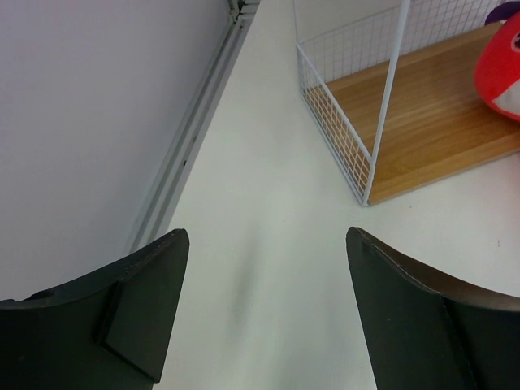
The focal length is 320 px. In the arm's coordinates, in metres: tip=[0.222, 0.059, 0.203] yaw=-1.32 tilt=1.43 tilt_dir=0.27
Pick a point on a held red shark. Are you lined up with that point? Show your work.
Held red shark: pixel (500, 69)
Spot straight below the gripper: (299, 316)
Gap right in the image ≈ 0.216 m
Gap up in the image ≈ 0.207 m
Image right, in the arm's axes = (cos(yaw), sin(yaw)) = (cos(-1.32), sin(-1.32)) = (0.248, -0.969)
Image up, in the arm's axes = (-sin(yaw), cos(yaw)) = (0.969, 0.248)
Move = gap right · image right + gap up · image up = 0.216 · (0.248, -0.969) + 0.207 · (0.969, 0.248) = (0.254, -0.158) m
New position = tip + move = (0.222, 0.059) + (0.254, -0.158) = (0.476, -0.099) m
Length of the move = √(0.254² + (-0.158)²) = 0.299 m
Lined up (within 0.02 m)? 0.299 ≥ 0.02, so no
